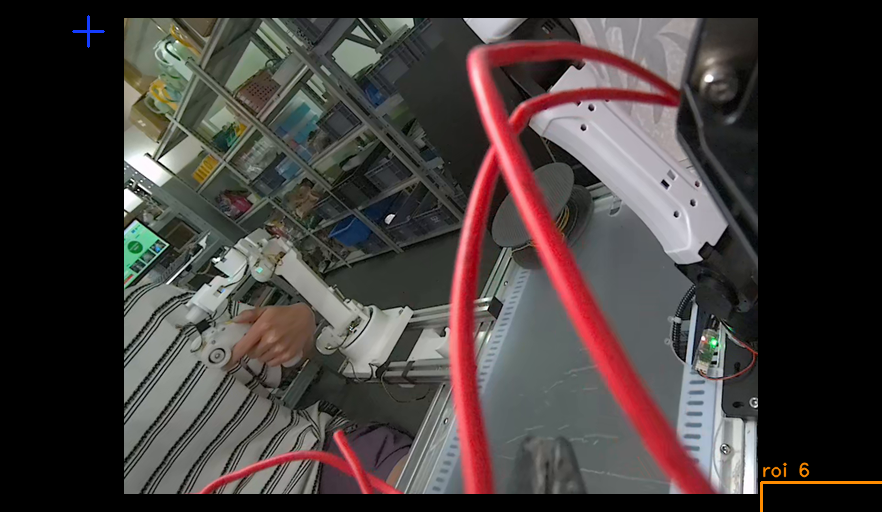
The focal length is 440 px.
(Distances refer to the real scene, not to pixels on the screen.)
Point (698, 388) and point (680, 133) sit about 0.453 m from each other.
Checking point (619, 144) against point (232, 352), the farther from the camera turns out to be point (232, 352).
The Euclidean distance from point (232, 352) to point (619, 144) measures 0.740 m.
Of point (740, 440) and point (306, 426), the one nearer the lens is point (740, 440).
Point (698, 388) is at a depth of 0.446 m.
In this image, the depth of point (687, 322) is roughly 0.498 m.
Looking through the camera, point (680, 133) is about 0.088 m away.
